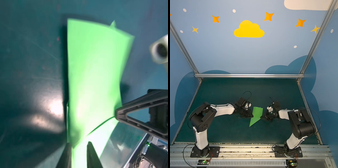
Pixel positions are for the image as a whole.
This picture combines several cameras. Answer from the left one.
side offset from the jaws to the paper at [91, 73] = 1.3 centimetres right.
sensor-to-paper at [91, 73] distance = 9.5 centimetres.
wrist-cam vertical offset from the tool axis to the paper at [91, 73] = 5.7 centimetres up.
